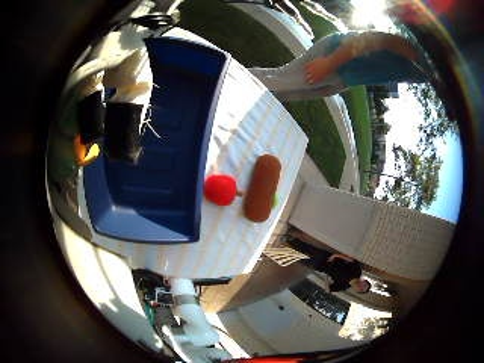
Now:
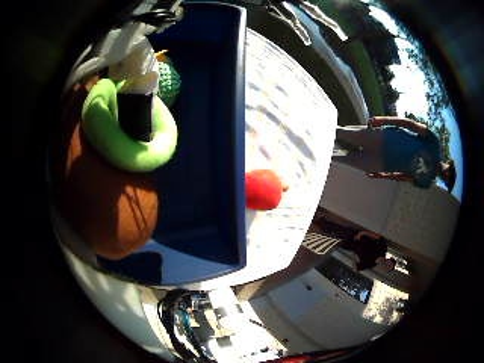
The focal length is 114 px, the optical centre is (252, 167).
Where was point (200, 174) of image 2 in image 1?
[181, 170]
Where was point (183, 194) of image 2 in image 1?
[166, 181]
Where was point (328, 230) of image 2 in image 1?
[302, 250]
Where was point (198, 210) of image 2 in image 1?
[174, 196]
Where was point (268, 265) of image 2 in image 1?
[228, 265]
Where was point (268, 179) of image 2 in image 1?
[226, 180]
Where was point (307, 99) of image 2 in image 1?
[277, 127]
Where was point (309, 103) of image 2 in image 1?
[278, 130]
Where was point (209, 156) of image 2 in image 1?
[189, 158]
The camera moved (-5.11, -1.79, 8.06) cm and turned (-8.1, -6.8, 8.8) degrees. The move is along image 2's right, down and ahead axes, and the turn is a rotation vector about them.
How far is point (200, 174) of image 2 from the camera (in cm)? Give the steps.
Same point in image 1: (181, 170)
Lens distortion: too large to triangulate
Depth by eye: about 17.7 cm
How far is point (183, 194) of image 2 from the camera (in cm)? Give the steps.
Same point in image 1: (166, 181)
Lens distortion: too large to triangulate
Depth by eye: about 17.0 cm
